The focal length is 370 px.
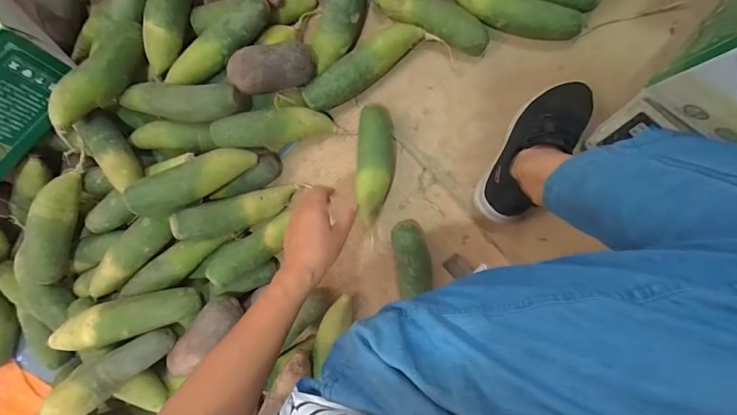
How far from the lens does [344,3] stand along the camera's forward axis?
0.57 m

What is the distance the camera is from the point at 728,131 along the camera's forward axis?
1.414 feet

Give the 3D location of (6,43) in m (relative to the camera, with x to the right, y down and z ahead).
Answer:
(-0.497, -0.225, 0.509)

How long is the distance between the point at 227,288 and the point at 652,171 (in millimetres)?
593

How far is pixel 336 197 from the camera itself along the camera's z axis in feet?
2.18

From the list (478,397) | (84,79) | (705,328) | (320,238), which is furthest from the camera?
(84,79)

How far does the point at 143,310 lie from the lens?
0.54 m

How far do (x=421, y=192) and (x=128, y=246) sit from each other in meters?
0.48

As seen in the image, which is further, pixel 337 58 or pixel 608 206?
pixel 337 58

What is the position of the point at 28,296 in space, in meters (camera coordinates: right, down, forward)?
(-0.590, 0.154, 0.642)

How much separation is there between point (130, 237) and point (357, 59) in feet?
1.48

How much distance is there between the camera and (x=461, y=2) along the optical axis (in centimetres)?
56.9

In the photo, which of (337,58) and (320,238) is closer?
(320,238)

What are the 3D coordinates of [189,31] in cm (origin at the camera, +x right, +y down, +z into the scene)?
(-28.9, -28.5, 59.9)

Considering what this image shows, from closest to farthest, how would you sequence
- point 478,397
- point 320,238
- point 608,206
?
point 478,397 < point 608,206 < point 320,238

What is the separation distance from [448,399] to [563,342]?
0.08 m

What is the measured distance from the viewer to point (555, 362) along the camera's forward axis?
234 millimetres

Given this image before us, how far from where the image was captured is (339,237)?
1.457ft

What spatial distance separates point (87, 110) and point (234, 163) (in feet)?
0.71

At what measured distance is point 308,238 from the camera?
421 mm

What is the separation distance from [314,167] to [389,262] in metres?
0.21

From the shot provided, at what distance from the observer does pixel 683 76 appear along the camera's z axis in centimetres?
40.2
